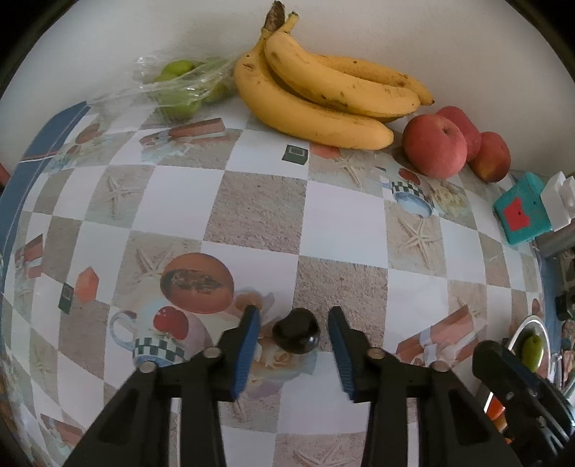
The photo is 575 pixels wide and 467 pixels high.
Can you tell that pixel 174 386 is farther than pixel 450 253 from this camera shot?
No

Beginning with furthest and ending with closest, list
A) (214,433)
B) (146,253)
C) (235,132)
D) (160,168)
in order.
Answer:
(235,132)
(160,168)
(146,253)
(214,433)

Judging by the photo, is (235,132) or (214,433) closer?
(214,433)

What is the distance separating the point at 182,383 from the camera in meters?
0.060

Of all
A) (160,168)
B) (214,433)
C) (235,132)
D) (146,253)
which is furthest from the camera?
(235,132)

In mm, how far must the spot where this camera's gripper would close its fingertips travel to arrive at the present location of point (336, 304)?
32

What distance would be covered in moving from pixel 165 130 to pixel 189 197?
10.5 cm

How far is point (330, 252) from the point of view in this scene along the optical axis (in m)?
0.152

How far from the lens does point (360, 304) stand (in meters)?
0.143

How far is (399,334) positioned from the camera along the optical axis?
0.139 meters

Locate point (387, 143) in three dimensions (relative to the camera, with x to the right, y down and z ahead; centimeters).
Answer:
(9.2, -10.5, 17.9)

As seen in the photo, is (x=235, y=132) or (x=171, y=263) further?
(x=235, y=132)

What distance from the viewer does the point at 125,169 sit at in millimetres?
156

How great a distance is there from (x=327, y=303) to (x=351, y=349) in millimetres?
60

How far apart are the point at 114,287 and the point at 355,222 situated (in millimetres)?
193

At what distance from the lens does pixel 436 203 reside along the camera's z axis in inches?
7.30

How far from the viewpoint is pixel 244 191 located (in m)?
0.161

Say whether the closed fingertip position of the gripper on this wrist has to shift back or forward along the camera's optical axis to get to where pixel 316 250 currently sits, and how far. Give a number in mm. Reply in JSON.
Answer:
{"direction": "forward", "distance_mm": 21}

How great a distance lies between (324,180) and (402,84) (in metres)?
0.155

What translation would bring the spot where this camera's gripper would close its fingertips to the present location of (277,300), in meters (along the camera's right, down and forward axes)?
(-0.009, -0.004, 0.008)

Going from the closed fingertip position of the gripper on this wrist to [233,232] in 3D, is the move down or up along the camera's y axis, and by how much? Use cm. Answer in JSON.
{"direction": "up", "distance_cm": 4.9}

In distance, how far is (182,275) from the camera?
0.136 m

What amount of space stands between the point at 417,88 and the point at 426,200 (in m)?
0.131

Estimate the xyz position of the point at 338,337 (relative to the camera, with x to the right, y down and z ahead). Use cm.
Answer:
(2.2, 4.0, 9.6)

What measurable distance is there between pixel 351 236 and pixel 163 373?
14.4 cm

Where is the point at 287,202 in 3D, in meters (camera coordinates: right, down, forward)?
(-0.003, -0.038, 0.161)

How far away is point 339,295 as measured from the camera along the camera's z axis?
5.65 inches
